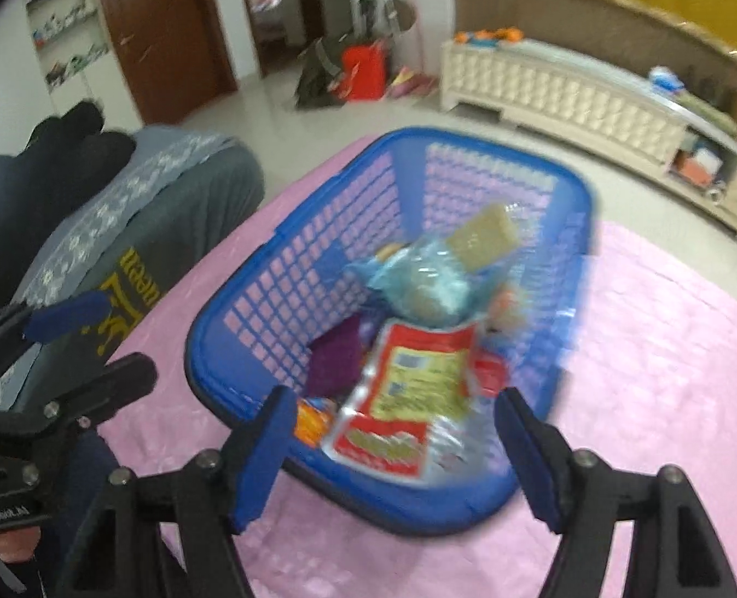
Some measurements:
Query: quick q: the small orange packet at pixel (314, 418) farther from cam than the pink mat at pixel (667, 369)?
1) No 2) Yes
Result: 1
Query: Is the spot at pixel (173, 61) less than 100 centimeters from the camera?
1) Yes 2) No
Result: 2
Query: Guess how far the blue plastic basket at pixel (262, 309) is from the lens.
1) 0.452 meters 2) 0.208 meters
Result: 2
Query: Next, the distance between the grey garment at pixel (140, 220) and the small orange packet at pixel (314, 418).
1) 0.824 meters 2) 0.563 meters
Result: 2
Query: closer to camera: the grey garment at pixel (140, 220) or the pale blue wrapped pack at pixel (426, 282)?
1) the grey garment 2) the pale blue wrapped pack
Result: 2
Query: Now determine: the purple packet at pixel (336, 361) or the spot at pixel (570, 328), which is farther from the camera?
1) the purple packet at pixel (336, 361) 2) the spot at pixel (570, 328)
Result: 1
